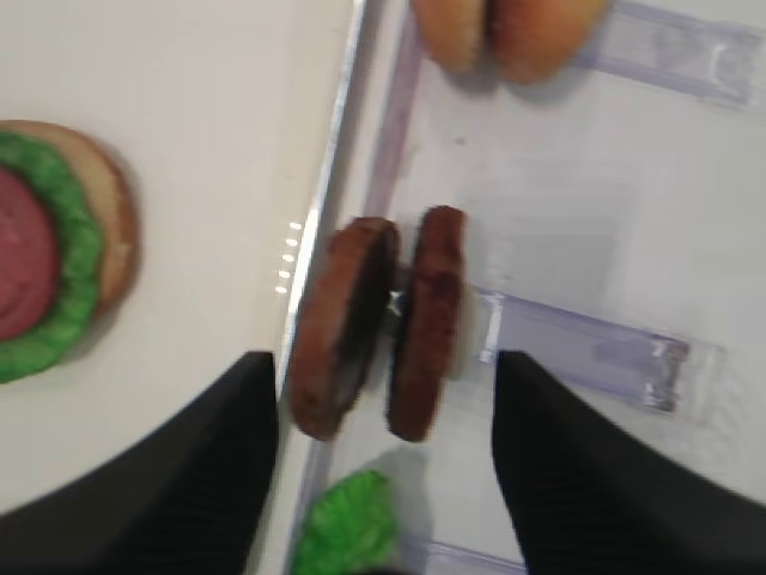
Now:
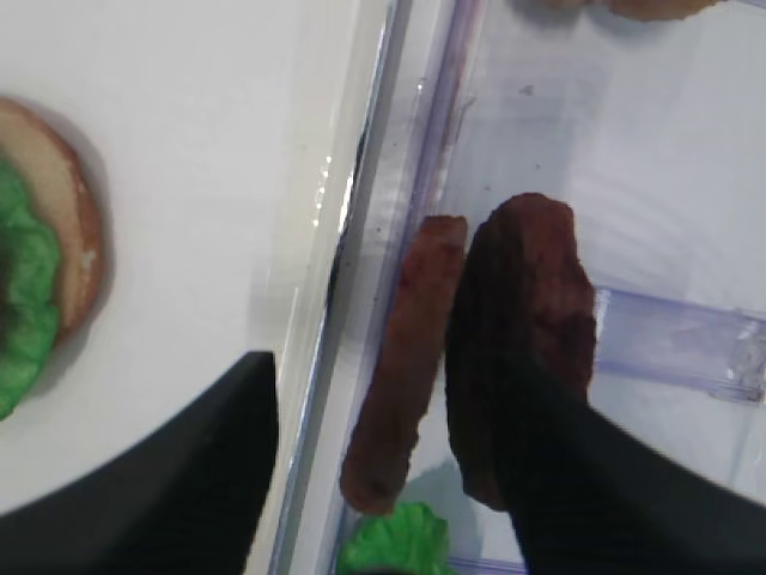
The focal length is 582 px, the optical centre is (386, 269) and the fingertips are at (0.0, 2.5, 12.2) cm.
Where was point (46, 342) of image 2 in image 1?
[87, 309]
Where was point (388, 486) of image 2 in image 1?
[320, 397]
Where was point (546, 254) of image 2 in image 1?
[434, 235]
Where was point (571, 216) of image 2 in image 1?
[461, 217]
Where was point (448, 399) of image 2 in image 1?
[393, 374]
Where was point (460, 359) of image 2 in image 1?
[406, 345]
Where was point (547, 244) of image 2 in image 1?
[436, 230]
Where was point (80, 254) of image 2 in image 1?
[117, 245]
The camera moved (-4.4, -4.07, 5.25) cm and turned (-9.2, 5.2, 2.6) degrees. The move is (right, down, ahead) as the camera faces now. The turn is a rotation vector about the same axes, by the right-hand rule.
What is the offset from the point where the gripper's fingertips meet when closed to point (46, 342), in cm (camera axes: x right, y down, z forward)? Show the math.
Match in image 1: (87, 309)
Lens distortion: small
Corrected for the turn = (87, 309) rotated by (9.2, -5.2, -2.6) degrees = (17, 230)
Shift in y = 230 − 342 = -112 px
Pixels from centre = 230 − 269 = -39 px
Depth = (focal length × move down − pixels from centre × move ahead) / shift = (582 × (-4.07) − (-39) × 5.25) / (-112) = (-2368.74 − (-204.75)) / (-112) = -2163.99 / (-112) = 19.3 cm
Right of the camera ≈ -11.1 cm
Down from the camera ≈ 2.4 cm
From the fingertips = (right, down, depth) − fingertips = (-11.1, 2.4, 19.3) − (0.0, 2.5, 12.2) = (-11.1, -0.1, 7.1) cm
Between the fingers? no
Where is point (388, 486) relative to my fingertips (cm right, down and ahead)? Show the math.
Match in image 1: (320, 397)
Lens distortion: small
Corrected for the turn = (320, 397) rotated by (9.2, -5.2, -2.6) degrees = (272, 307)
Shift in y = 307 − 486 = -179 px
Pixels from centre = 307 − 269 = 38 px
Depth = (focal length × move down − pixels from centre × move ahead) / shift = (582 × (-4.07) − 38 × 5.25) / (-179) = (-2368.74 − 199.5) / (-179) = -2568.24 / (-179) = 14.3 cm
Right of the camera = (x − centre x) × depth / focal length = (388 − 386) × 14.3 / 582 = 0.0 cm
Down from the camera = (y − centre y) × depth / focal length = (486 − 269) × 14.3 / 582 = 5.3 cm
From the fingertips = (right, down, depth) − fingertips = (0.0, 5.3, 14.3) − (0.0, 2.5, 12.2) = (0.0, 2.8, 2.1) cm
Between the fingers? no
